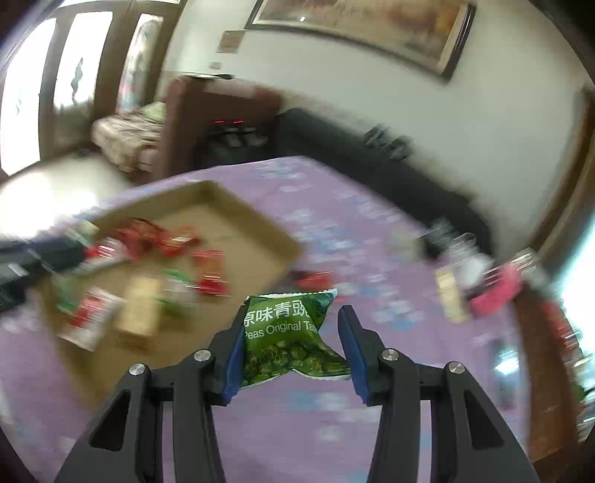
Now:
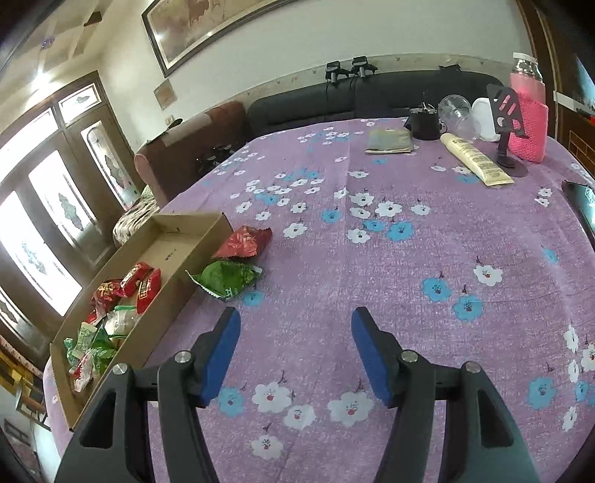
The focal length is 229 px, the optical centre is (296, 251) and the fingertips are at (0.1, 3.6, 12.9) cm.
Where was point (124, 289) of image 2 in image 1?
[173, 250]
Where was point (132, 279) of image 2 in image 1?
[183, 242]
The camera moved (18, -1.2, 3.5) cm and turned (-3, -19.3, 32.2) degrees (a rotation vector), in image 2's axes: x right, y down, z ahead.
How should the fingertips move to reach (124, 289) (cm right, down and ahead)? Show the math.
In image 1: (173, 250)
Lens distortion: too large to triangulate
Depth: about 23.4 cm
Right of the camera: about -22.4 cm
Down from the camera: about 5.0 cm
Offset = (right, down, depth) - fingertips = (-22.4, 5.0, 23.4) - (0.1, 3.6, 12.9) = (-22.5, 1.4, 10.5) cm
Between the fingers? no
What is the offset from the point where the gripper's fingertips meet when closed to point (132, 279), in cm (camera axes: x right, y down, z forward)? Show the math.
In image 1: (183, 242)
Lens distortion: too large to triangulate
Depth: about 24.9 cm
Right of the camera: about -22.1 cm
Down from the camera: about 3.8 cm
Offset = (right, down, depth) - fingertips = (-22.1, 3.8, 24.9) - (0.1, 3.6, 12.9) = (-22.2, 0.2, 12.0) cm
Between the fingers? no
